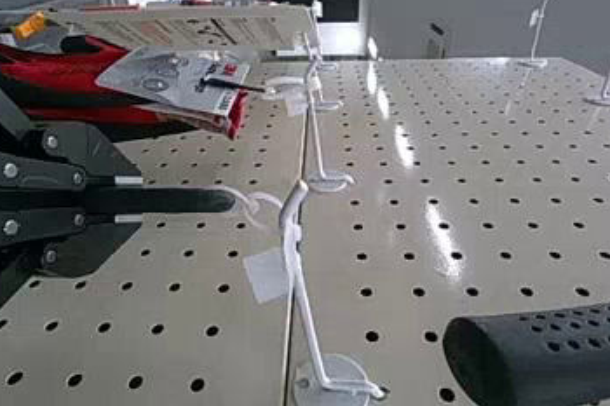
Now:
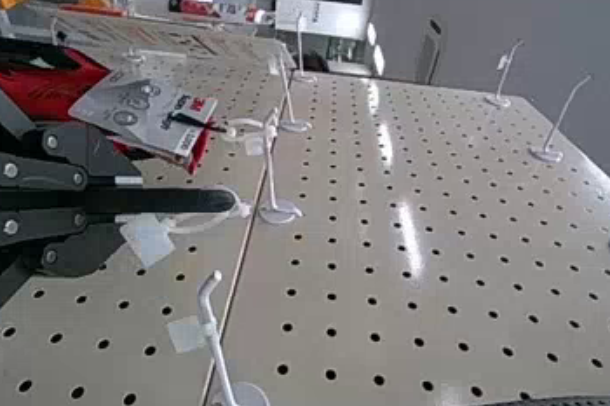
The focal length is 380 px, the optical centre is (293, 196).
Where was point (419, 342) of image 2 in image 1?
[526, 291]
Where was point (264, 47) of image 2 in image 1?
[288, 22]
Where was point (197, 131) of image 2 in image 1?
[234, 93]
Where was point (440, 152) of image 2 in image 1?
[486, 112]
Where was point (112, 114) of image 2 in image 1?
[141, 81]
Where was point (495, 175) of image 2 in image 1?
[555, 124]
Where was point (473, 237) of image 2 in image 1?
[551, 183]
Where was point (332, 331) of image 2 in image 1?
[419, 291]
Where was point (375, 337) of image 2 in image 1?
[472, 291]
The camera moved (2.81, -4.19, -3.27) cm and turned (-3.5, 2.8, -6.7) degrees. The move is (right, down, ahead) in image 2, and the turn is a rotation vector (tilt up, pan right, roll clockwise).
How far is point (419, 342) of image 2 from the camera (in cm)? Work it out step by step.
Same point in image 1: (526, 291)
Lens distortion: small
Without the rotation = (526, 291) rotated by (3.5, -2.8, 6.7) degrees = (487, 289)
Shift in x = 487 - 419 = 68 px
Pixels from centre = 487 - 293 = 194 px
Depth = (focal length * move right - pixels from centre * move ahead) / shift = (380 * 2.81 - 194 * (-3.27)) / 68 = (1067.8 - (-634.38)) / 68 = 1702.18 / 68 = 25.0 cm
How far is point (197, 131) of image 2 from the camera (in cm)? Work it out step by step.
Same point in image 1: (234, 93)
Lens distortion: small
Without the rotation = (234, 93) rotated by (3.5, -2.8, 6.7) degrees = (228, 59)
Shift in y = 59 - 131 = -72 px
Pixels from centre = 59 - 196 = -137 px
Depth = (focal length * move down - pixels from centre * move ahead) / shift = (380 * (-4.19) - (-137) * (-3.27)) / (-72) = (-1592.2 - 447.99) / (-72) = -2040.19 / (-72) = 28.3 cm
